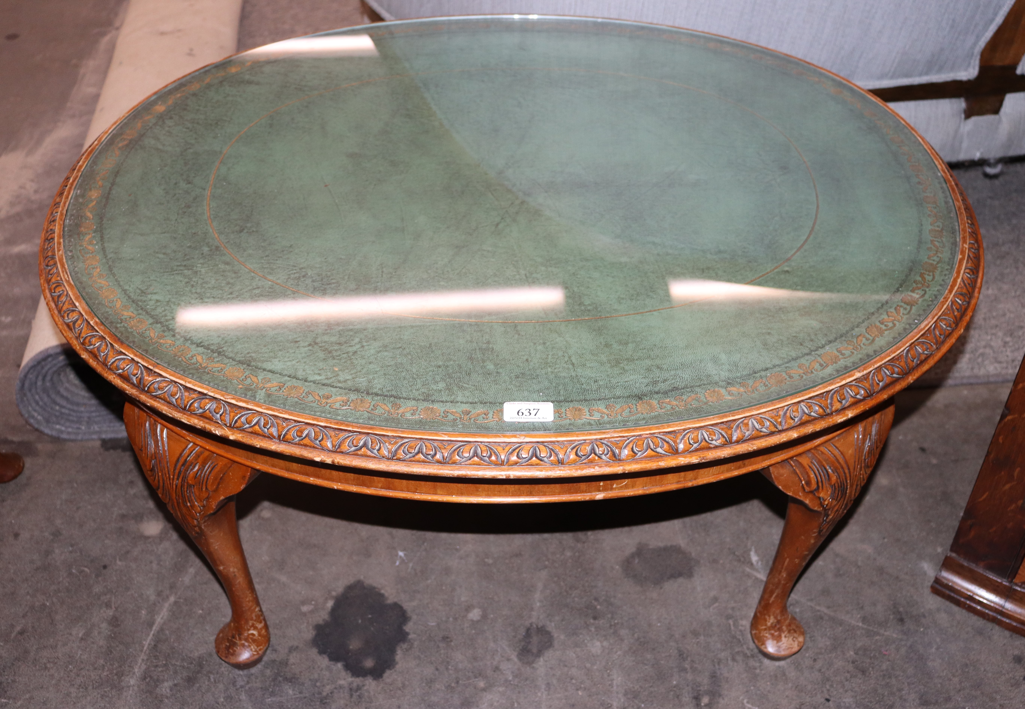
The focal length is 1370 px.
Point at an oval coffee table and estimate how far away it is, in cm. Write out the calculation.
Location: (506, 275)
Opposite edges: (47, 282), (980, 275)
Span in pixels = sqrt((980 - 47)**2 + (282 - 275)**2) = 933 px
Actual span ~ 104.0 cm
Distance from the camera = focal length * actual span / span in pixels = 1370 * 104.0 / 933 = 152.7 cm
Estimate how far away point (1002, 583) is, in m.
1.75
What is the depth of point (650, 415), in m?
1.34
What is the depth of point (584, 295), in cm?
148.7
